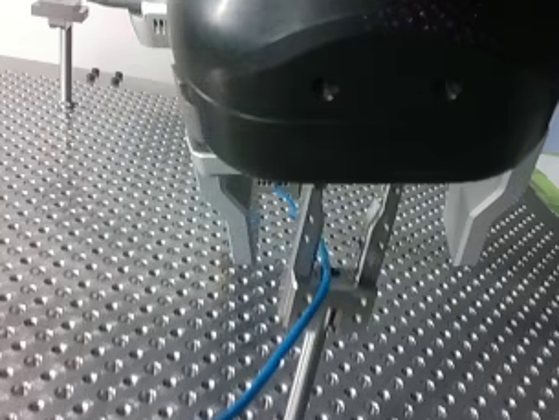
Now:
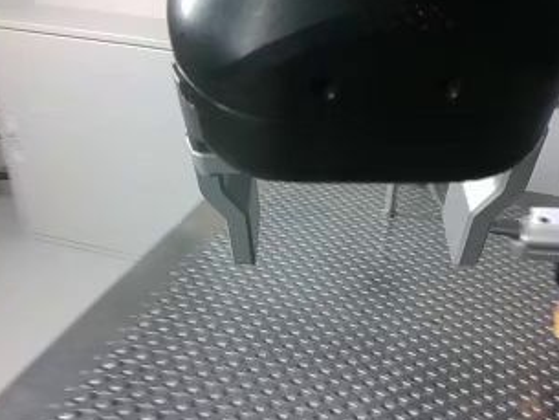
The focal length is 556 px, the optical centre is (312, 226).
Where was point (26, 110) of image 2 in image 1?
out of view
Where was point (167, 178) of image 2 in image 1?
out of view
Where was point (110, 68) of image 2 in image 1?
out of view
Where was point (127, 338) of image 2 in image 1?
out of view
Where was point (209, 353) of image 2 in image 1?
out of view
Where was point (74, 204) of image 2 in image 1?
out of view
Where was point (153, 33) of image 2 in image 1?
out of view
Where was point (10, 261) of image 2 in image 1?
out of view
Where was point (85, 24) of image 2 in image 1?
out of view
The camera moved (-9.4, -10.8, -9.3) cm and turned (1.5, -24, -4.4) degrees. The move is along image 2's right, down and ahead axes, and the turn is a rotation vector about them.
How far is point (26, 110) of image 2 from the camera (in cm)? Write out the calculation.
Match in image 1: out of view, so can't triangulate
Depth ≈ 166.3 cm
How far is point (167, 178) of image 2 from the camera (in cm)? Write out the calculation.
Match in image 1: out of view, so can't triangulate
Depth ≈ 162.9 cm
